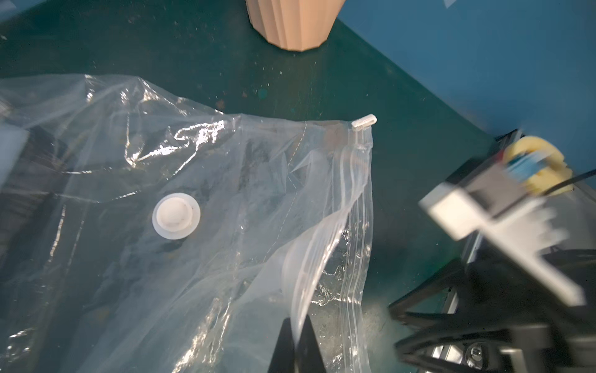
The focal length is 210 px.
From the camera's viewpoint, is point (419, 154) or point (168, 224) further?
point (419, 154)

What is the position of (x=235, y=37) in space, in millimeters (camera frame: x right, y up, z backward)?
(-99, 231, -339)

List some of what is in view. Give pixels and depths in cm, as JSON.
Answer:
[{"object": "round white valve", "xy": [176, 214], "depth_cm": 24.9}]

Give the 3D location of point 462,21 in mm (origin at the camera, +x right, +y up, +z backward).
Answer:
(267, 250, -333)

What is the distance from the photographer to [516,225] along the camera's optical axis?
4.95 inches

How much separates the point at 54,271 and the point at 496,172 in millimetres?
391

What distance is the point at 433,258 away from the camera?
30.6 centimetres

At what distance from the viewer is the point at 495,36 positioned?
32.8 cm

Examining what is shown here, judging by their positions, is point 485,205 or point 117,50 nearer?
point 485,205

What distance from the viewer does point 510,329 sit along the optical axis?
5.01 inches

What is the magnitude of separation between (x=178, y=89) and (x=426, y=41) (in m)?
0.42

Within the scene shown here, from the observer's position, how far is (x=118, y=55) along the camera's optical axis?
29.1 centimetres

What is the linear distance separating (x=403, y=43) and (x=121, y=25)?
46.2 centimetres

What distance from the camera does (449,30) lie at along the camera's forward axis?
349 mm

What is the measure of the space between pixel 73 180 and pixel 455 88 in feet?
2.00

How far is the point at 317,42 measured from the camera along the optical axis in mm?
340

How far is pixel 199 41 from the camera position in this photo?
12.72 inches

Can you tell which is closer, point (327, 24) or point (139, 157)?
point (139, 157)
